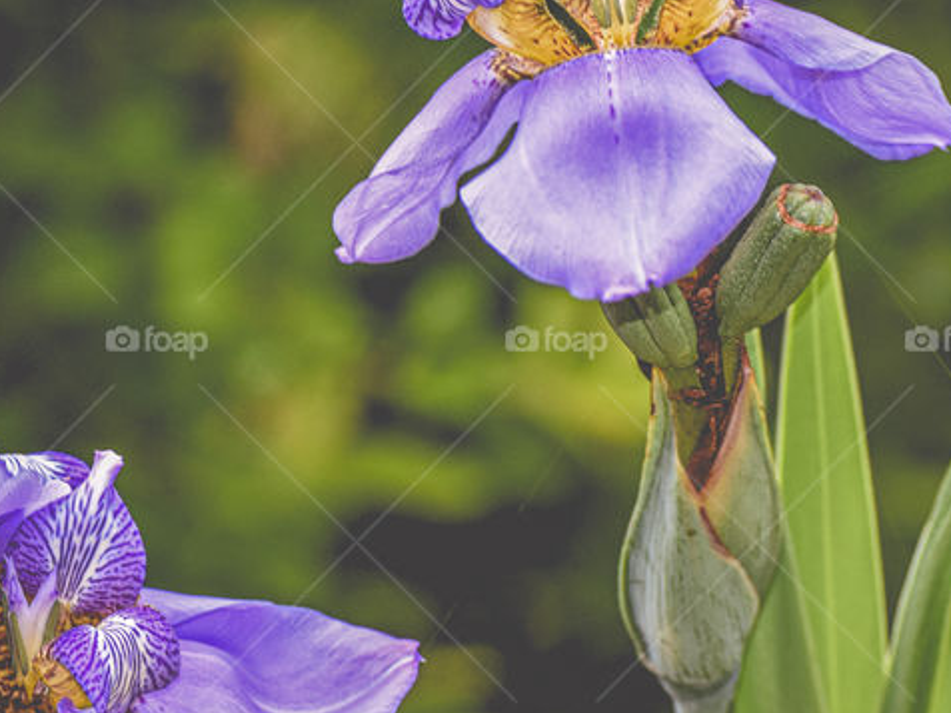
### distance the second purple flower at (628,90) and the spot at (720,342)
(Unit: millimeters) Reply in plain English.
Going straight from the second purple flower at (628,90) to the spot at (720,342) covers 40 millimeters.

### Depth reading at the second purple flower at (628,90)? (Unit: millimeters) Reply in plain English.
The depth at the second purple flower at (628,90) is 339 millimeters.

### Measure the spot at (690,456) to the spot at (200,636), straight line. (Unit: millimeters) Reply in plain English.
The segment joining the spot at (690,456) and the spot at (200,636) has a length of 76 millimeters.

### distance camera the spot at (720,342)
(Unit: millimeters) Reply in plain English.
The depth at the spot at (720,342) is 355 millimeters.

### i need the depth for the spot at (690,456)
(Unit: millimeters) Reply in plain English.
From the viewpoint of this photo, the spot at (690,456) is 361 millimeters away.

